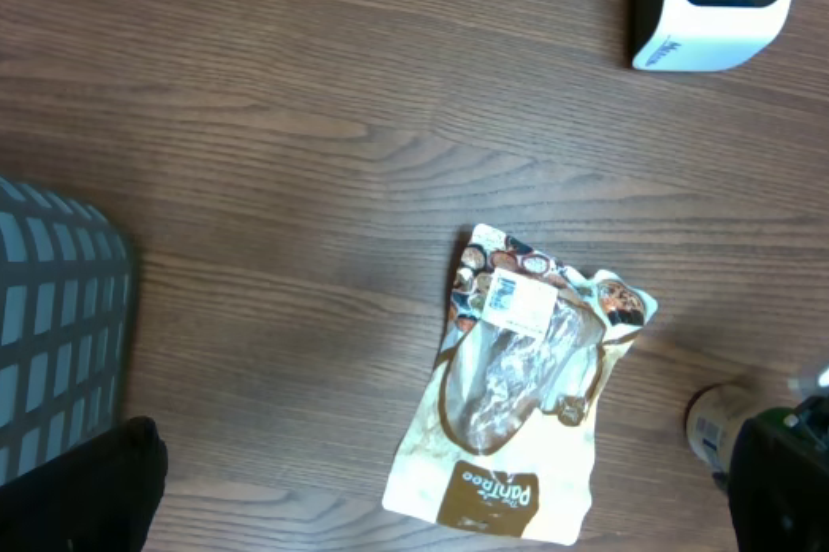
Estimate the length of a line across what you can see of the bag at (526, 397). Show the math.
Physical span ≈ 13.0 cm
Opposite edges: (436, 367), (594, 420)
Span in the image = √((594 − 436)² + (420 − 367)²) = 167 px
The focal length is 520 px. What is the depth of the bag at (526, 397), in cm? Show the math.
Distance = focal length × physical span ÷ span in the image = 520 × 13.0 ÷ 167 = 40.5 cm
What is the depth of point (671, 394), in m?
0.414
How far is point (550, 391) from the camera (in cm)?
39.0
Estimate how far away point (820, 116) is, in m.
0.414
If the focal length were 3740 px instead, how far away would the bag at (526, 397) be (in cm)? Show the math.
Distance = focal length × physical span ÷ span in the image = 3740 × 13.0 ÷ 167 = 291.1 cm
